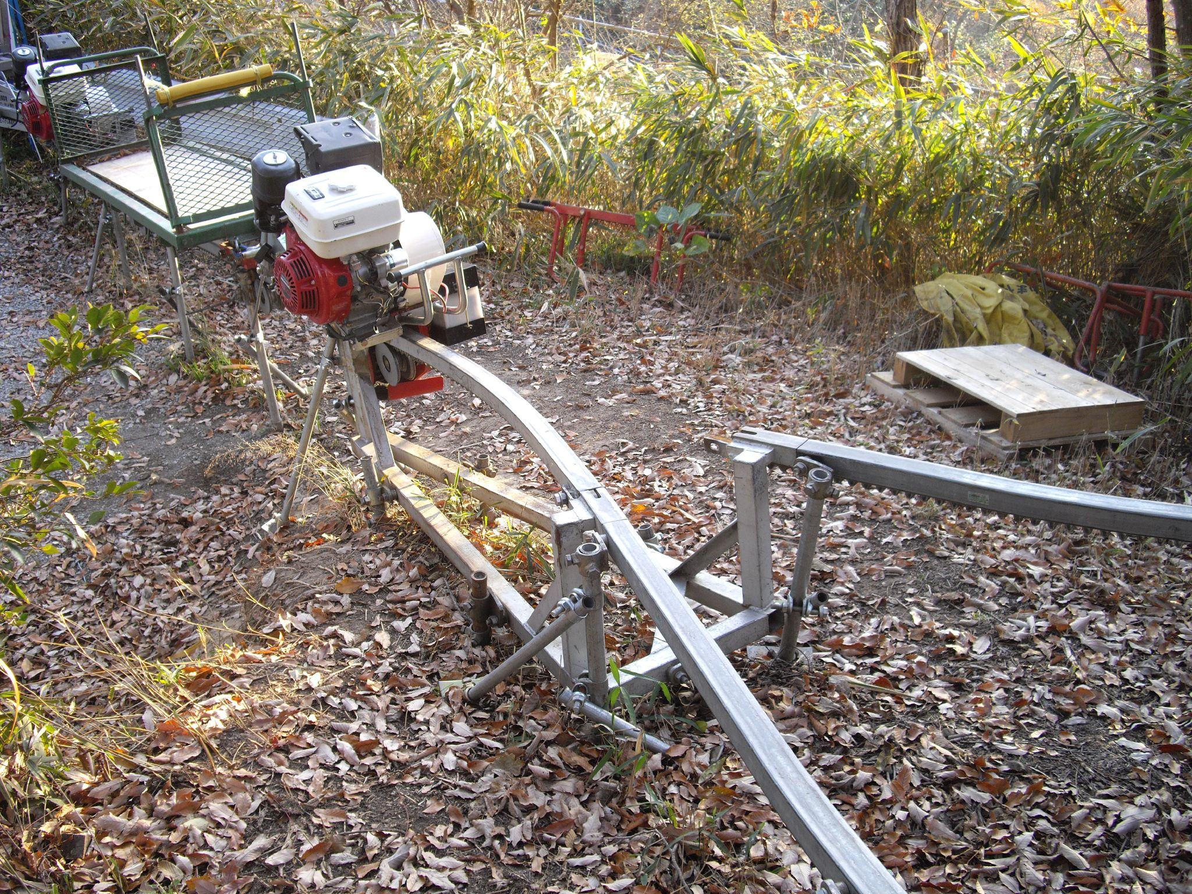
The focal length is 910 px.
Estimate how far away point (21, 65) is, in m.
6.594
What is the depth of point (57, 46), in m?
6.289
